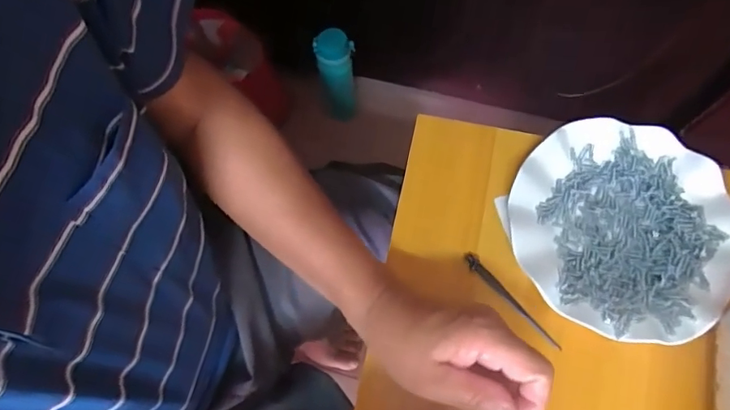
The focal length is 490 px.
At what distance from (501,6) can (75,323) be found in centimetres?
78.6

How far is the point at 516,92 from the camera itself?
0.96m

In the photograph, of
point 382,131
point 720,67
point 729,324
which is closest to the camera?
point 729,324

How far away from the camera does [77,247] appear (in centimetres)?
26.1

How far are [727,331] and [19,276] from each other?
46.3 cm

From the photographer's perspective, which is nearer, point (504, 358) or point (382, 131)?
point (504, 358)

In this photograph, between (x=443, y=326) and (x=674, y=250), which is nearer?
(x=443, y=326)

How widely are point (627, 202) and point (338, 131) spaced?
749 mm

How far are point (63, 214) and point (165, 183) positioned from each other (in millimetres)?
80

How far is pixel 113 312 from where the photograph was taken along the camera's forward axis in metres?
0.29

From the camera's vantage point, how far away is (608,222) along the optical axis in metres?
0.42

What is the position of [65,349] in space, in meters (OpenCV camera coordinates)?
(-0.161, 0.078, 0.260)

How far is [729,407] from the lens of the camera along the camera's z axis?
349 millimetres

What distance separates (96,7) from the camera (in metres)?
0.26

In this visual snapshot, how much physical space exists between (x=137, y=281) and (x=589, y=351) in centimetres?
36.5

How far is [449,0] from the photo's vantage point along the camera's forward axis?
851 mm

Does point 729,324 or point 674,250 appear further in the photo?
point 674,250

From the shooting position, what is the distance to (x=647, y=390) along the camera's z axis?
1.300ft

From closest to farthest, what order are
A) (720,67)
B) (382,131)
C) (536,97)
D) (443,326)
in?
(443,326) < (720,67) < (536,97) < (382,131)

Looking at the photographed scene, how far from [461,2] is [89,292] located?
2.513ft

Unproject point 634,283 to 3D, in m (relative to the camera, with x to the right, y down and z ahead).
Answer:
(0.217, 0.063, 0.398)

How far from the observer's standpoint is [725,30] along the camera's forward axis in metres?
0.70

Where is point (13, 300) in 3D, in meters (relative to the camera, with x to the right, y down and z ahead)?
(-0.168, 0.046, 0.231)
